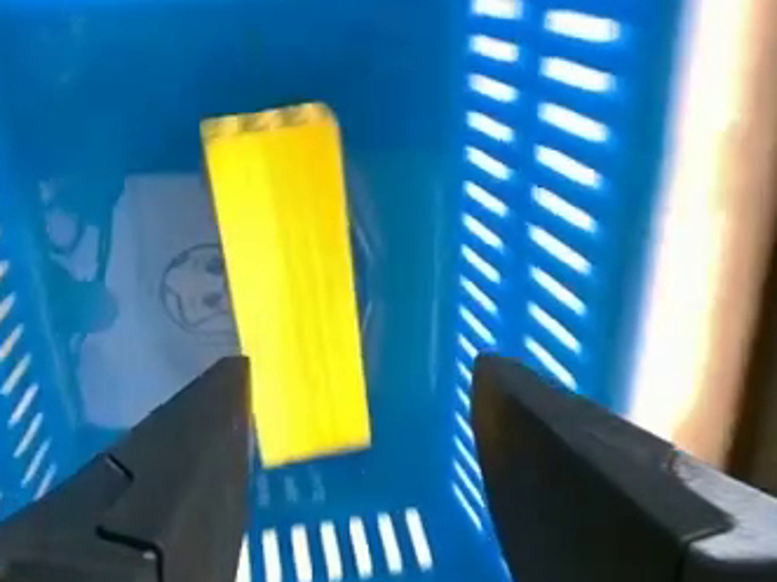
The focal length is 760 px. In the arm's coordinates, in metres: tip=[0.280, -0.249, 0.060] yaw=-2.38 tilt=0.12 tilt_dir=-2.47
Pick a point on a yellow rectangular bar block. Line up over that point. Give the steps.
Yellow rectangular bar block: pixel (287, 285)
Where the gripper would land: (339, 286)
Gap right in the picture: about -0.011 m
Gap up in the picture: about 0.000 m
Picture right, in the arm's axes = (cos(yaw), sin(yaw)) = (cos(-2.38), sin(-2.38)) = (-0.724, -0.690)
Picture up, in the arm's axes = (-sin(yaw), cos(yaw)) = (0.690, -0.724)
Move = gap right * picture right + gap up * picture up = -0.011 * (-0.724, -0.690) + 0.000 * (0.690, -0.724) = (0.008, 0.008) m
Target = tip + move = (0.280, -0.249) + (0.008, 0.008) = (0.288, -0.241) m
Length of the move = sqrt(0.008^2 + 0.008^2) = 0.011 m
Lined up to begin with (within 0.02 m)? 0.011 < 0.02, so yes
